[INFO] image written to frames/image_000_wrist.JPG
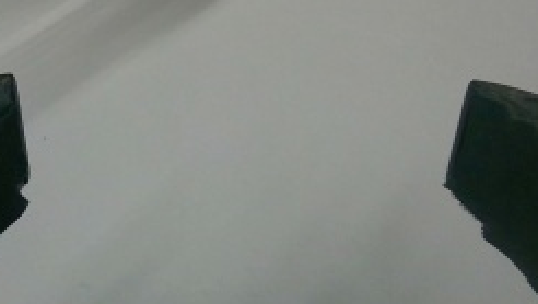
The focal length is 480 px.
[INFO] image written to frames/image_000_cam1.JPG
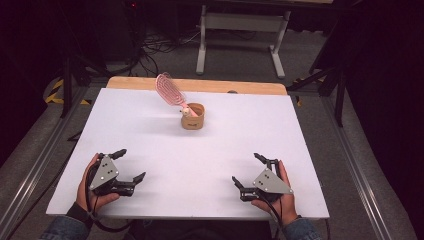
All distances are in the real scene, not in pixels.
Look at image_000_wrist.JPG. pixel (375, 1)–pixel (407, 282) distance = 156 millimetres.
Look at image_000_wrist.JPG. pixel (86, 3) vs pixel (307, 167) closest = Pixel (307, 167).
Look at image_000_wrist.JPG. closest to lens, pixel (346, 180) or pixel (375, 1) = Pixel (346, 180).
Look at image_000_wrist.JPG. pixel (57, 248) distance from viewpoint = 168 millimetres.
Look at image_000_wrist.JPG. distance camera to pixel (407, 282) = 147 millimetres.
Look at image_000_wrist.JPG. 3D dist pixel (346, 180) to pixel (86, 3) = 223 millimetres.
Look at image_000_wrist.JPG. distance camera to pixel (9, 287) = 159 millimetres.
